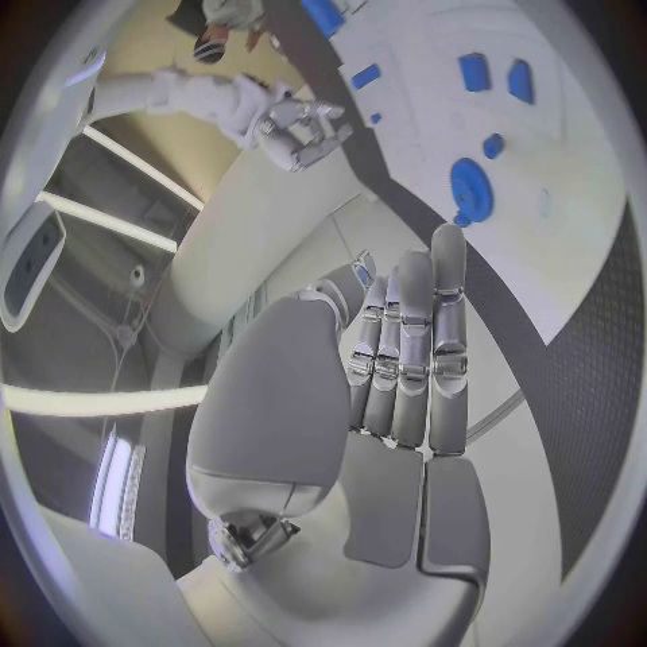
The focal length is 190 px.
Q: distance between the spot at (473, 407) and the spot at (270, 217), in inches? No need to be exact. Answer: 66 inches
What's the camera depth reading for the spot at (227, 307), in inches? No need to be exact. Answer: 65 inches
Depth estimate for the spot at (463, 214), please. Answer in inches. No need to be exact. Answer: 7 inches
